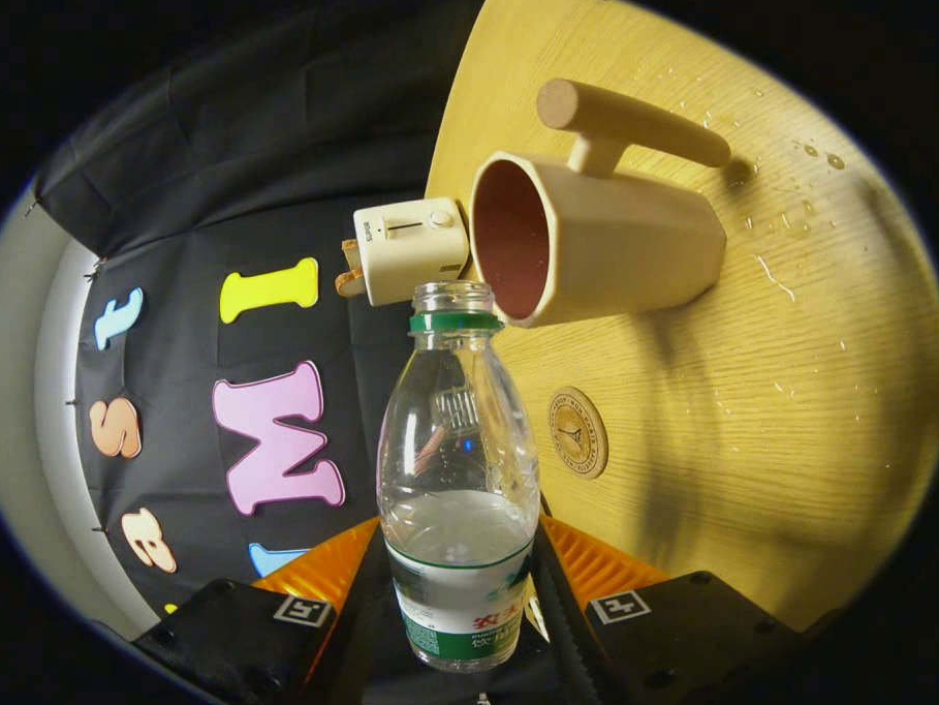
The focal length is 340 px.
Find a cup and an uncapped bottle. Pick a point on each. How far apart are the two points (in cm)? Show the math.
Cup: at (590, 240), depth ≈ 11.0 cm
Uncapped bottle: at (458, 484), depth ≈ 10.3 cm
Gap across the image ≈ 10.9 cm
Depth gap = 11.0 - 10.3 = 0.7 cm
Straight-line distance = sqrt(gap across the image^2 + depth gap^2) = sqrt(10.9^2 + 0.7^2) = 10.9 cm
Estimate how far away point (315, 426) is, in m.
0.660
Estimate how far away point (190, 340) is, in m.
0.659
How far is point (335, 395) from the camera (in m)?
0.682
